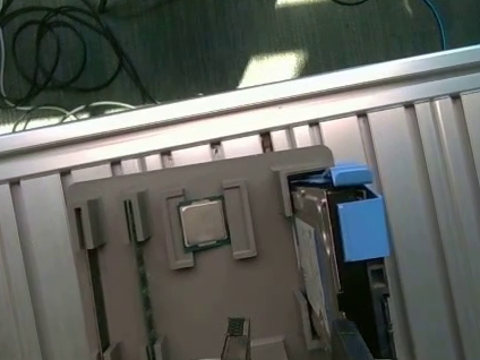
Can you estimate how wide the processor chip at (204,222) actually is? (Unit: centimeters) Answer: The processor chip at (204,222) is approximately 3.2 centimeters in width.
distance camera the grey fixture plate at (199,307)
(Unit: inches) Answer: The camera sees the grey fixture plate at (199,307) at a depth of 13.5 inches.
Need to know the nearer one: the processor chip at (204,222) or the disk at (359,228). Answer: Comparing the processor chip at (204,222) with the disk at (359,228), the nearer to the camera is the disk.
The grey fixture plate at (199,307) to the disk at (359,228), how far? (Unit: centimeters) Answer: The disk at (359,228) lies at a distance from the grey fixture plate at (199,307) of about 19.0 centimeters.
